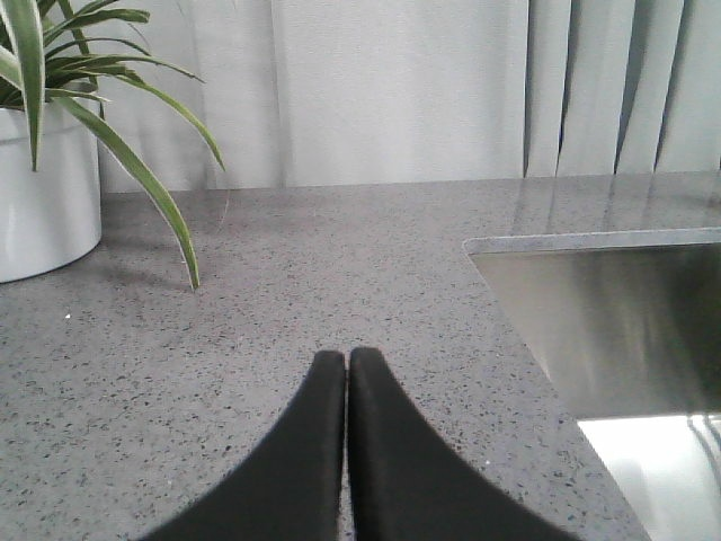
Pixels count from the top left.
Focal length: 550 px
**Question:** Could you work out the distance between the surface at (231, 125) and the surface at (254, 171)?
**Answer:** approx 5.9 cm

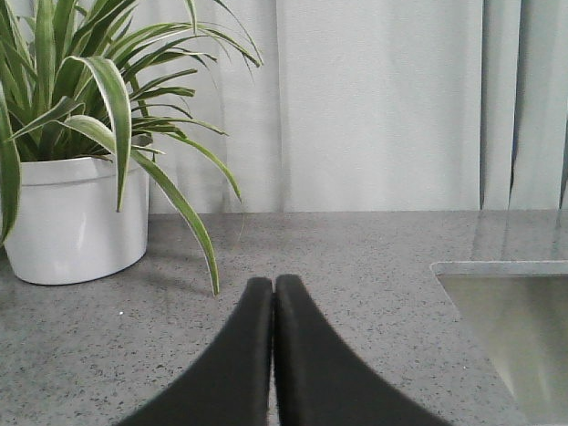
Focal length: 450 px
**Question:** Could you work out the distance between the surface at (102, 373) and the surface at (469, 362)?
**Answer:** approx 26.2 cm

